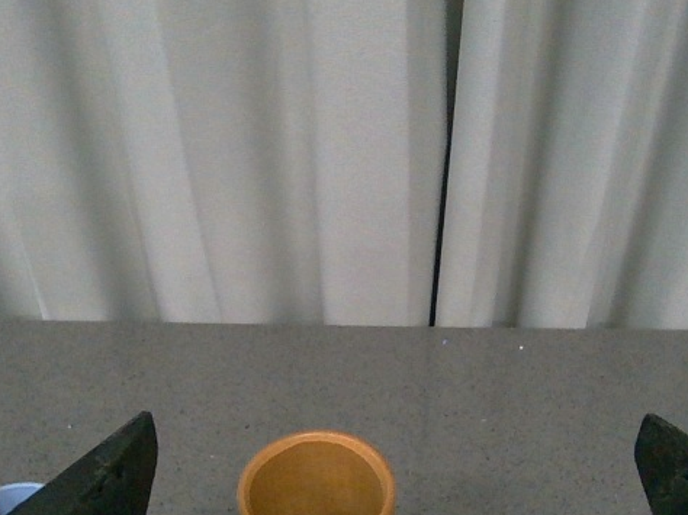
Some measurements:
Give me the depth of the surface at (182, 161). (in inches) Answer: Its depth is about 23 inches.
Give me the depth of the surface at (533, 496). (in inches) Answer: Its depth is about 17 inches.
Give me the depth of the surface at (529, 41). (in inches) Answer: Its depth is about 21 inches.
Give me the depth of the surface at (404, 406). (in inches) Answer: Its depth is about 21 inches.
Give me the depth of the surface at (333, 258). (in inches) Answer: Its depth is about 25 inches.
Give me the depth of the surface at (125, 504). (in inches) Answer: Its depth is about 3 inches.
